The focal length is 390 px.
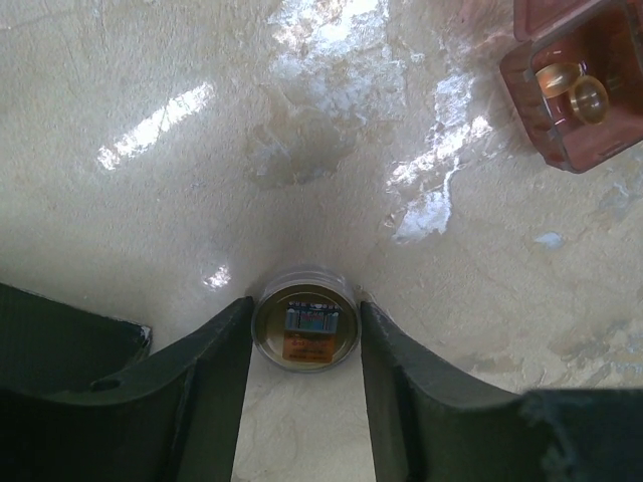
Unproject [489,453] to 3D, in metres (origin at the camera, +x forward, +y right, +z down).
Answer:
(0.044, 0.018, 0.024)

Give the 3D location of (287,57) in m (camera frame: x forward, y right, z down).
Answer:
(0.119, -0.012, -0.057)

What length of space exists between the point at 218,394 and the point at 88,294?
0.084 metres

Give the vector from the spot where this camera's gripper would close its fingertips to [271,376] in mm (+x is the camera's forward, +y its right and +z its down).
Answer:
(15, -15, 31)

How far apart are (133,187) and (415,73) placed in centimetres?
10.0

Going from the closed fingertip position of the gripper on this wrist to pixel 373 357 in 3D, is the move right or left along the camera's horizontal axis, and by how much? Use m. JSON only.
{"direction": "right", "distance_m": 0.021}

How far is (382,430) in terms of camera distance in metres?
0.096

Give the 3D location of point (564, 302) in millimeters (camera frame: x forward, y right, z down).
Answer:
(153, 93, 23)

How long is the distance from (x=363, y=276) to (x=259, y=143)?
6.1 centimetres

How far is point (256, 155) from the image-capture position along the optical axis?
130 mm

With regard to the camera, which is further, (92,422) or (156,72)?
(156,72)

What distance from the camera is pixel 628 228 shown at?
0.465 feet

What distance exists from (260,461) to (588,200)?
0.176m

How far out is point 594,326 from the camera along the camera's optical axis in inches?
6.21

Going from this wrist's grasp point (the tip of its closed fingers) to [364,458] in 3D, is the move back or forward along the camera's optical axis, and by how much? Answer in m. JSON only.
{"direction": "forward", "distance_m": 0.034}

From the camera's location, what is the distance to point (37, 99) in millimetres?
122

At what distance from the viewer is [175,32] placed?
0.116 m

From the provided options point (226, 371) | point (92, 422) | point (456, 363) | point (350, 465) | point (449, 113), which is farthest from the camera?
point (350, 465)

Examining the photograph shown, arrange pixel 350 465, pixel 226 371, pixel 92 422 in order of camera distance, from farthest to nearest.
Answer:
pixel 350 465
pixel 226 371
pixel 92 422

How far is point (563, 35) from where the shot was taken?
99 millimetres

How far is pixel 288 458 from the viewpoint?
18.2 centimetres

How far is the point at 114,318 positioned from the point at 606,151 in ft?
0.581

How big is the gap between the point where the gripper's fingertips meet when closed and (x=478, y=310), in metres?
0.068

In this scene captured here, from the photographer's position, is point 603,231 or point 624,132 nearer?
point 624,132

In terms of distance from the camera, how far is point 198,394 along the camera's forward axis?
0.080 meters

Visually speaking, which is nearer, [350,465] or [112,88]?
[112,88]

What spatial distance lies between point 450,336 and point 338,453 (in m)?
0.078
